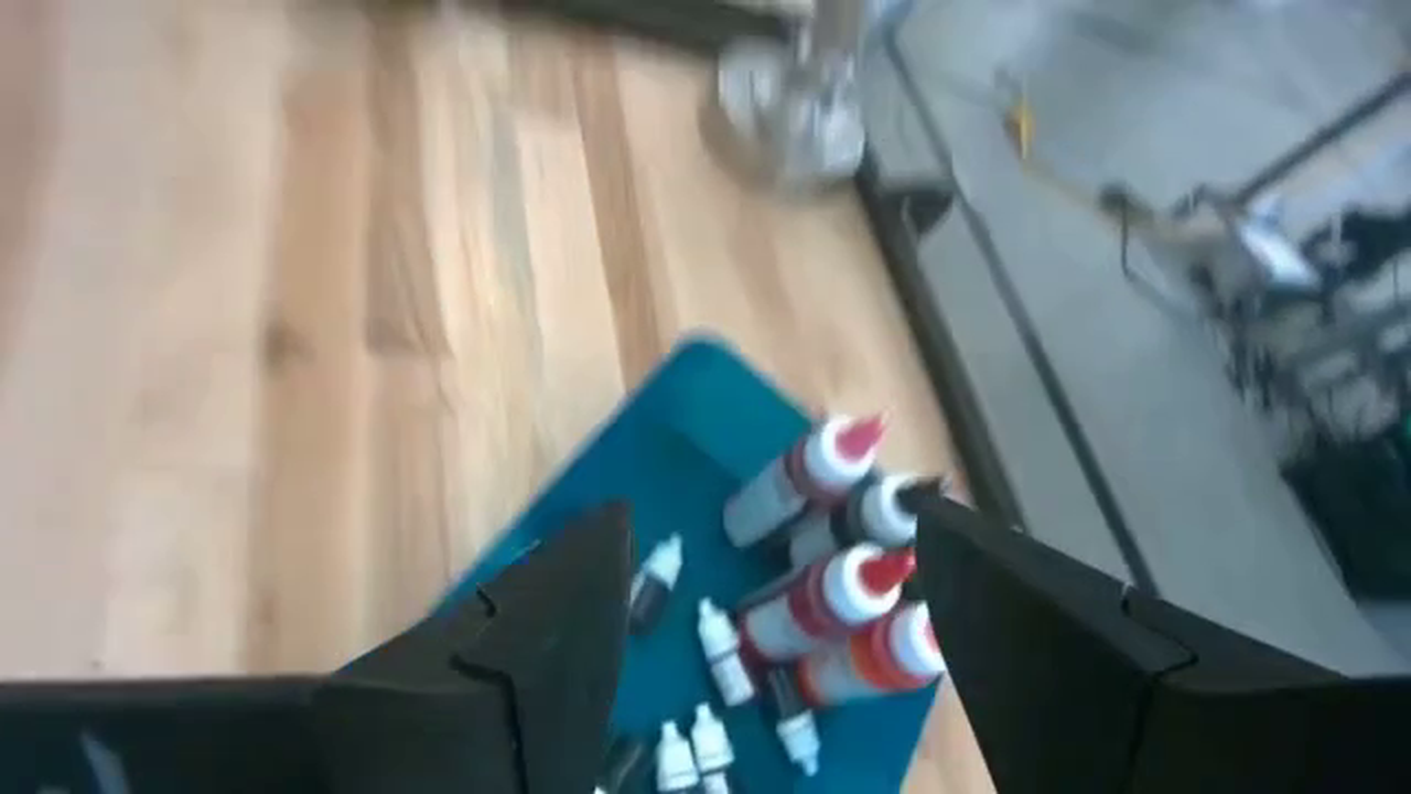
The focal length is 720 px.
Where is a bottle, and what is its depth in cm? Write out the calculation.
Pixel: (816, 473)
Edge pixels: (786, 452), (826, 507)
Size in the image = √((826 − 786)² + (507 − 452)²) = 68 px
True size ≈ 3.1 cm
Distance = focal length × true size / size in the image = 720 × 3.1 / 68 = 32.8 cm
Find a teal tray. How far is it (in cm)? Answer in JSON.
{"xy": [708, 422], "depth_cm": 38.3}
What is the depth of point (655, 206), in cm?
47.6
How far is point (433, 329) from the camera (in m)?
0.366
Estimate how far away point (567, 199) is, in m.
0.446
